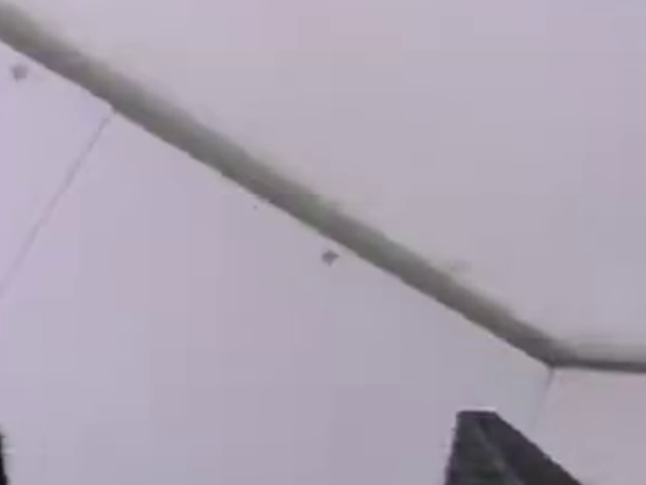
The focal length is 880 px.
| more remote of pixel [595, 121] and pixel [269, 153] | Pixel [269, 153] |
| pixel [486, 68] range from camera | 60.0cm |
| real distance pixel [90, 88] to pixel [486, 68] | 62.8cm |
| pixel [488, 258] depth value | 93.7cm |
| pixel [260, 108] range from camera | 87.2cm |
| real distance pixel [97, 334] to pixel [260, 108] | 30.5cm |
| pixel [90, 88] depth from viewpoint | 107.5cm |
| direct distance pixel [595, 121]–pixel [488, 258] | 35.5cm |
